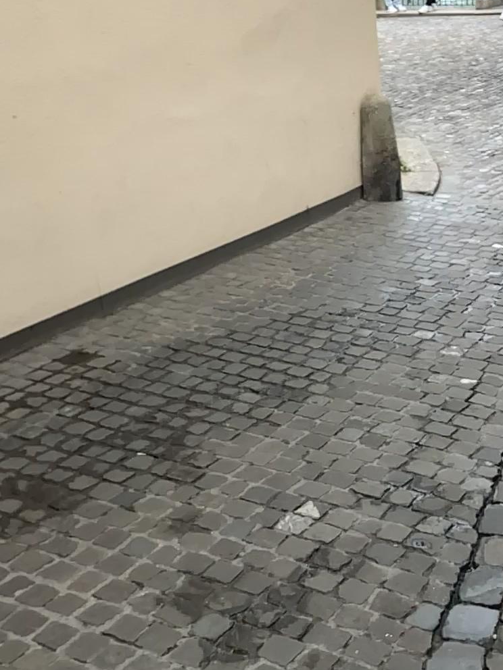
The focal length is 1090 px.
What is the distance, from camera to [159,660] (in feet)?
8.64

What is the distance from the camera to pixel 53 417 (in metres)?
4.02

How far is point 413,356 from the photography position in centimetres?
442

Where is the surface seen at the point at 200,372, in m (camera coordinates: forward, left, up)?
(4.39, 0.20, -0.15)

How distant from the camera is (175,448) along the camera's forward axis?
12.3ft

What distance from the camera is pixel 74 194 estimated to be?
16.0 ft

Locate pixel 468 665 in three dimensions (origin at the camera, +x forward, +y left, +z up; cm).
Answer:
(256, -50, -75)

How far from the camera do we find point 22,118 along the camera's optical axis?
179 inches

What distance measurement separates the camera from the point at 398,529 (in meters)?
3.16

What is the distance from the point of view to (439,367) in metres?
4.31

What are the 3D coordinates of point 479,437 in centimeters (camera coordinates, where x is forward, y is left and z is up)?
(370, -77, -35)

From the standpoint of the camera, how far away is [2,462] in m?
3.67
